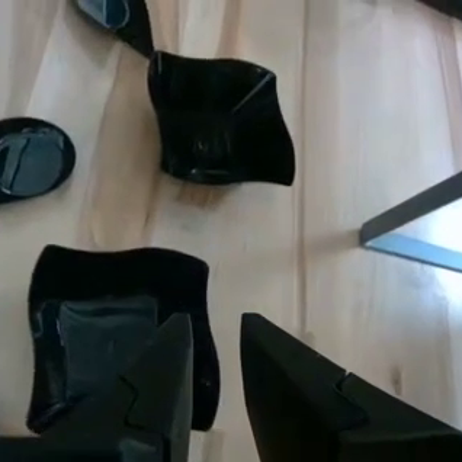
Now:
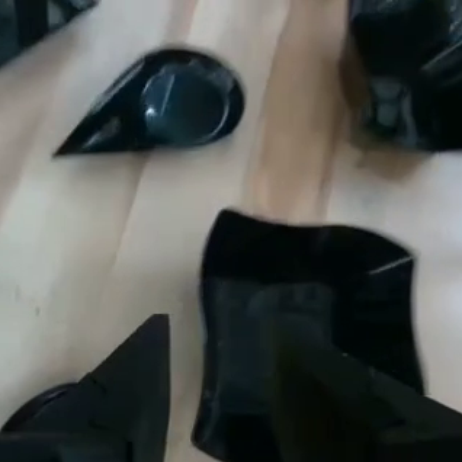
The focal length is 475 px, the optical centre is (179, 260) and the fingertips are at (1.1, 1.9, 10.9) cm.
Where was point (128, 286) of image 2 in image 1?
out of view
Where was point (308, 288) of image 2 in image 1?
[129, 300]
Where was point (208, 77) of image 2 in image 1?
[43, 140]
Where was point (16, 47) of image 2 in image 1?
out of view
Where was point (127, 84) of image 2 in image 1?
out of view
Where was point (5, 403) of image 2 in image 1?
out of view
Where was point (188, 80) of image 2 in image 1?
[26, 144]
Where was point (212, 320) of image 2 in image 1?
[53, 332]
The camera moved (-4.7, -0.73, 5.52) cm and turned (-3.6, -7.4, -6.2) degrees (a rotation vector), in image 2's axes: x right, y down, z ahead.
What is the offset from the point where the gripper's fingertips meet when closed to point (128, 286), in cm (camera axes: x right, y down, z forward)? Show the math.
Same point in image 1: out of view, so can't triangulate
Depth by eye ≈ 19.0 cm
Right of the camera = (x - centre x) × depth / focal length = (128 - 179) × 19.0 / 475 = -2.0 cm
Down from the camera = (y - centre y) × depth / focal length = (286 - 260) × 19.0 / 475 = 1.0 cm
Offset = (right, down, depth) - fingertips = (-2.0, 1.0, 19.0) - (1.1, 1.9, 10.9) = (-3.1, -0.9, 8.1) cm
Would the fingertips close on that exact spot? no
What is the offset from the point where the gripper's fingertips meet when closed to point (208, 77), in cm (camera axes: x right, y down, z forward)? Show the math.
Same point in image 1: (43, 140)
Lens distortion: small
Corrected for the turn = (43, 140) rotated by (3.6, 7.4, 6.2) degrees = (120, 101)
Shift in x = 120 - 208 = -88 px
Pixels from centre = 120 - 179 = -59 px
Depth = (focal length × move right - pixels from centre × move ahead) / shift = (475 × (-4.7) - (-59) × 5.52) / (-88) = (-2232.5 - (-325.68)) / (-88) = -1906.82 / (-88) = 21.7 cm
Right of the camera = (x - centre x) × depth / focal length = (208 - 179) × 21.7 / 475 = 1.3 cm
Down from the camera = (y - centre y) × depth / focal length = (77 - 260) × 21.7 / 475 = -8.4 cm
Offset = (right, down, depth) - fingertips = (1.3, -8.4, 21.7) - (1.1, 1.9, 10.9) = (0.2, -10.3, 10.8) cm
Would the fingertips close on that exact spot? no
